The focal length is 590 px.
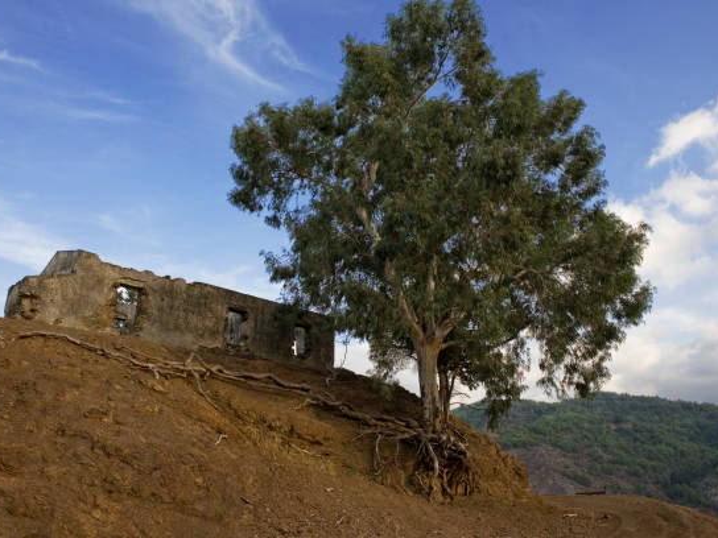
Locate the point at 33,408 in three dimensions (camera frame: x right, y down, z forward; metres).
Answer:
(-4.43, 1.90, 7.91)

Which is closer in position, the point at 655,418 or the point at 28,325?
the point at 28,325

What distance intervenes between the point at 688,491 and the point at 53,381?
180ft

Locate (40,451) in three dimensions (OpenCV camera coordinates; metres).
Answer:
(-3.84, 2.20, 7.00)

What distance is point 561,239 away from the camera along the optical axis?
1270cm

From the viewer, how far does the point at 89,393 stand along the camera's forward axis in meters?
8.83

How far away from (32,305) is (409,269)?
7.75 m

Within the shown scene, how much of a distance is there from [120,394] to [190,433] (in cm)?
130

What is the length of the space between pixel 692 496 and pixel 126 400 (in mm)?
53442

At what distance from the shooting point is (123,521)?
662cm

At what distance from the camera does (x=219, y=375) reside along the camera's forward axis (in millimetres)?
11802

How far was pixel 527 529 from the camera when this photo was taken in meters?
11.7

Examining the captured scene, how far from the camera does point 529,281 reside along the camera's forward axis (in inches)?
558

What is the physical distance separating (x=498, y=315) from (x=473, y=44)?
7743 mm

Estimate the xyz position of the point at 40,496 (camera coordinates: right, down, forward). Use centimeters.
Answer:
(-342, 245, 624)

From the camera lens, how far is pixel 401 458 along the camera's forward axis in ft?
40.8

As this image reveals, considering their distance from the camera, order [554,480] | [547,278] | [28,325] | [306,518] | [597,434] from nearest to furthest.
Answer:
[306,518], [28,325], [547,278], [554,480], [597,434]

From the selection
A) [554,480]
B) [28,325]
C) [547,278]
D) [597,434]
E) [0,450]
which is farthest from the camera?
[597,434]

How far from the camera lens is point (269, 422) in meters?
10.9

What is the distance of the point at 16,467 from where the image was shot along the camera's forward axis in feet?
21.8

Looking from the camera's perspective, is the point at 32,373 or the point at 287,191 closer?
the point at 32,373

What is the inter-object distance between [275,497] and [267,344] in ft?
24.0

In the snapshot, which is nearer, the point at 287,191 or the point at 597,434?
the point at 287,191
